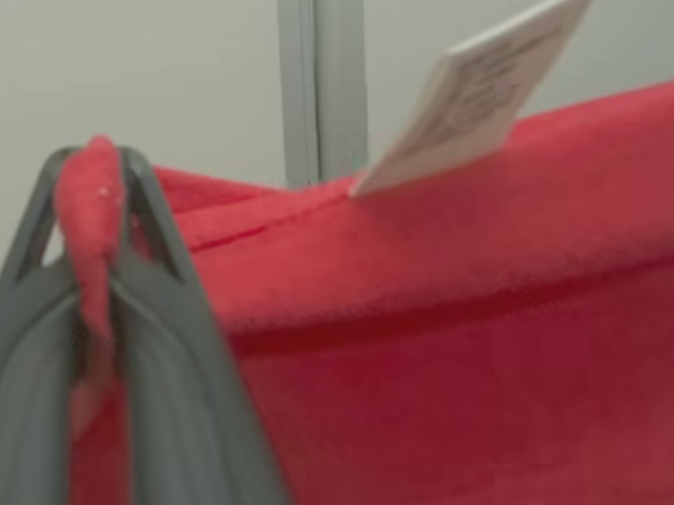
The distance of the surface at (310, 55) from the surface at (88, 114) is about 18.1cm.
The distance of the surface at (286, 114) from the surface at (374, 18) is about 10.2cm.
The distance between the lens and the surface at (374, 18) is 58.1cm.
Seen from the camera, the surface at (88, 114) lies at a depth of 50.1cm.
The camera is separated from the surface at (310, 55) by 57.1cm.
Looking through the camera, the surface at (286, 114) is about 57.1cm away.
